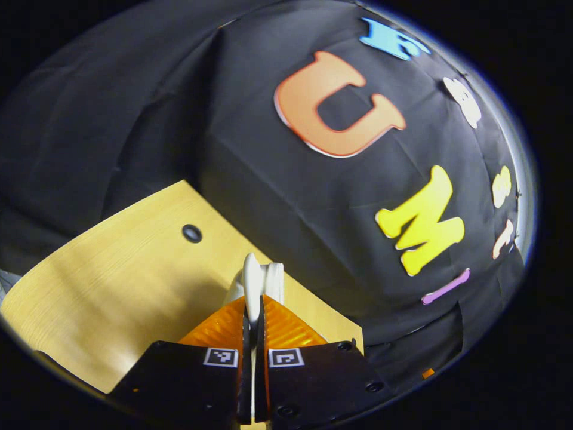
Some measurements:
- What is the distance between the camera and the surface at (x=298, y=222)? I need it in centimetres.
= 49
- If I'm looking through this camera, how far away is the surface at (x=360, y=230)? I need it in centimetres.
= 49
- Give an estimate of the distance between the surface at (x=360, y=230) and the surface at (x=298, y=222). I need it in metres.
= 0.17
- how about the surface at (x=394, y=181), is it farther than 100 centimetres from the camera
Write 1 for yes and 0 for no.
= 0
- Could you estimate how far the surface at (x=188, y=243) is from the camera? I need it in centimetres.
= 36
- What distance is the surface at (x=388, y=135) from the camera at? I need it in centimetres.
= 38
